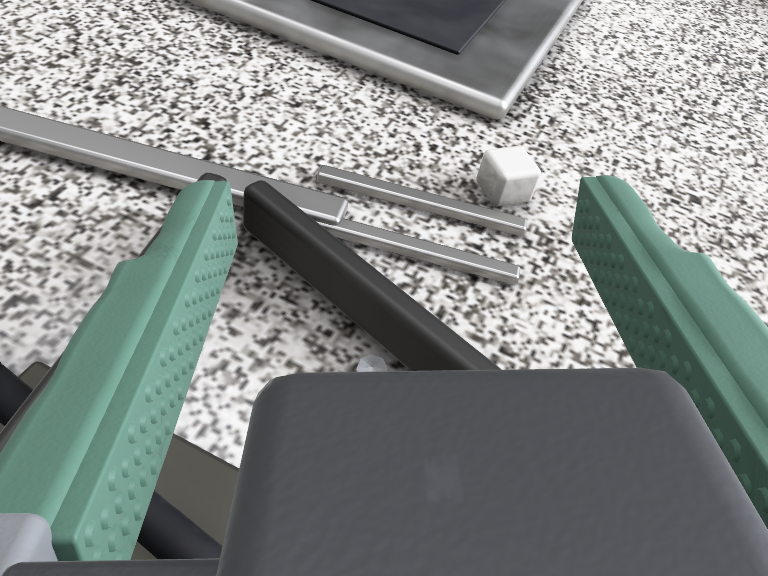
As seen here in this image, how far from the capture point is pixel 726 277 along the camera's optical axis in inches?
12.80

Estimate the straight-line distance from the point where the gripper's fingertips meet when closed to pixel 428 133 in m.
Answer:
0.211

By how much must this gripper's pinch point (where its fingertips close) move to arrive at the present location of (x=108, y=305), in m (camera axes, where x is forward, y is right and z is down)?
(-0.051, -0.051, 0.021)

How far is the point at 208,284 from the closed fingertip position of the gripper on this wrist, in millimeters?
51

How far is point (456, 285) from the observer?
0.977 feet

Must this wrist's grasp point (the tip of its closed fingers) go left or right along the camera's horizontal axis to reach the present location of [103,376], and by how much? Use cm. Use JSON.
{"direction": "left", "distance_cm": 4.5}

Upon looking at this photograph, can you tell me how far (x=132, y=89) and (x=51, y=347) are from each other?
0.163m

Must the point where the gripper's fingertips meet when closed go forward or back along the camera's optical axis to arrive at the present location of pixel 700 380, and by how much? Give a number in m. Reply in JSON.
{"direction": "back", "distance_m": 0.064}

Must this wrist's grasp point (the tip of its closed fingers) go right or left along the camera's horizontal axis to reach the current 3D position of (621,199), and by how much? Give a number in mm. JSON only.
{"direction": "right", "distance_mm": 46}

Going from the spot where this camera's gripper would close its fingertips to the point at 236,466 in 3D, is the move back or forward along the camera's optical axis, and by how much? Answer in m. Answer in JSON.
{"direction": "forward", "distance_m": 0.062}

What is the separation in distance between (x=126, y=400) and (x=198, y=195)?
67 mm

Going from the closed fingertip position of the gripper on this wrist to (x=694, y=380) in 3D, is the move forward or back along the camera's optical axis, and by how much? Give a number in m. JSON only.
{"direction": "back", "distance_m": 0.062}

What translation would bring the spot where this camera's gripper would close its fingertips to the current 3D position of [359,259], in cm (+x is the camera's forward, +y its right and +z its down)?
(9.8, -1.4, 0.8)

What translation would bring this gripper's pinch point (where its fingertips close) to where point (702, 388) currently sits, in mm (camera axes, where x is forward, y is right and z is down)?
(-65, 41, 33)

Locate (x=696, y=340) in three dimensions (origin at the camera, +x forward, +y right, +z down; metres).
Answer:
(0.108, 0.048, 0.008)

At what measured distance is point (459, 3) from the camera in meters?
0.436

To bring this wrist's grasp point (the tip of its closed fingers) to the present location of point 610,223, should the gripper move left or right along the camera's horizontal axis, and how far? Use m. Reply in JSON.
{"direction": "right", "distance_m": 0.041}

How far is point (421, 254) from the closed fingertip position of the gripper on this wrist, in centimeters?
13.4

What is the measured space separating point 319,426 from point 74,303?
0.245m

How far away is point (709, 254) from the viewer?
334 millimetres
